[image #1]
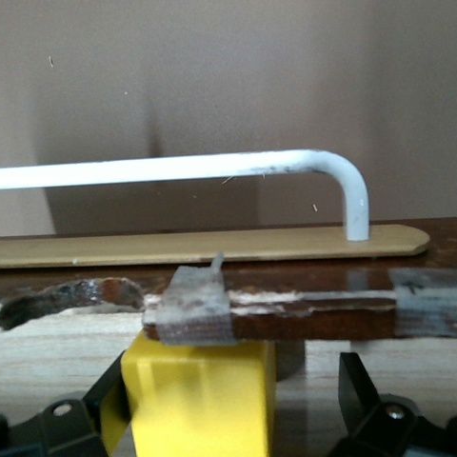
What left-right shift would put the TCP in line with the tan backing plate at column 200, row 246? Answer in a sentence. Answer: With respect to the gripper tips, the lateral displacement of the tan backing plate at column 200, row 246 is 13 millimetres to the left.
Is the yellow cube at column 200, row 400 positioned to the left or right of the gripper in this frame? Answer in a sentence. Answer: For alignment with the yellow cube at column 200, row 400, the direction of travel is left.
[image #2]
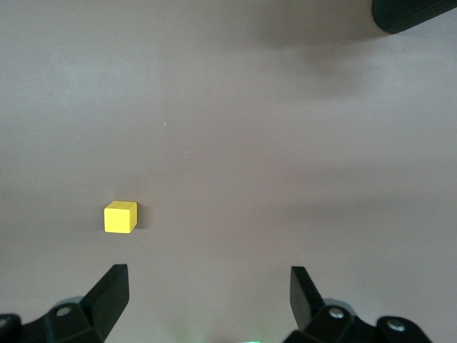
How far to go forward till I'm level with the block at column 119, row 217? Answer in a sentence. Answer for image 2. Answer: The forward offset of the block at column 119, row 217 from the gripper's fingertips along the gripper's axis is 361 millimetres.
